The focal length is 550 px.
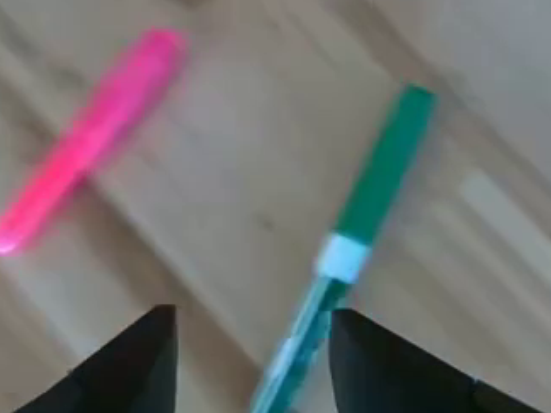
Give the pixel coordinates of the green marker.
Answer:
(323, 298)

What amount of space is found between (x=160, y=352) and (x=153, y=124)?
0.108 m

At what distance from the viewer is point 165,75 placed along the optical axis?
175mm

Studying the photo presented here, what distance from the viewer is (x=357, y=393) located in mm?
90

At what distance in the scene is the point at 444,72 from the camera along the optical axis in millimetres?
171

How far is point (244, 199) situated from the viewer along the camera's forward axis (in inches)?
6.70

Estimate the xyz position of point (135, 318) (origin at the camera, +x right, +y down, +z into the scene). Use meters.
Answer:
(-0.044, 0.035, 0.168)

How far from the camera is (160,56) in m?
0.174

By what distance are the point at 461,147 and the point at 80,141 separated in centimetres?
11.5

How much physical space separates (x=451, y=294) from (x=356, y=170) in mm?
45

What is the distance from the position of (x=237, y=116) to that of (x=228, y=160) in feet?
0.046

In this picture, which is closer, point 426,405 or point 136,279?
point 426,405

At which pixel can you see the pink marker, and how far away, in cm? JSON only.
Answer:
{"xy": [87, 138], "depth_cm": 16.9}

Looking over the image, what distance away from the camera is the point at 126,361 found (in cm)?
7.5

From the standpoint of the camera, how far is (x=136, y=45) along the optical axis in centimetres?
17.7

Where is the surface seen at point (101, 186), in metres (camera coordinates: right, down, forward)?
(-0.056, -0.007, 0.173)

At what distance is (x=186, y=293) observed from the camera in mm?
168
